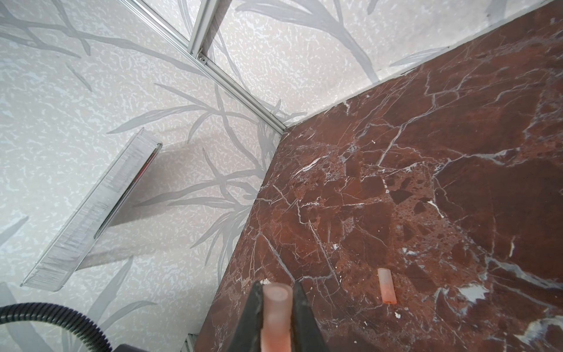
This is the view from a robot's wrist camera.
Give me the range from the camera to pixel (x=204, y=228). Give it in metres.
Looks like 0.650 m.
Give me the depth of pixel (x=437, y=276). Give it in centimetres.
It's roughly 22.2 cm from the lens.
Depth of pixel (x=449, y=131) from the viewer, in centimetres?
Depth: 28.7 cm.
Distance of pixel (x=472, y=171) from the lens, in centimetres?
The depth is 24.4 cm.
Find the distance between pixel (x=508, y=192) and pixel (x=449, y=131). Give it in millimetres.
About 110 mm, straight-line.
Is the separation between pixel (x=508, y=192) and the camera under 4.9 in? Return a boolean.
False
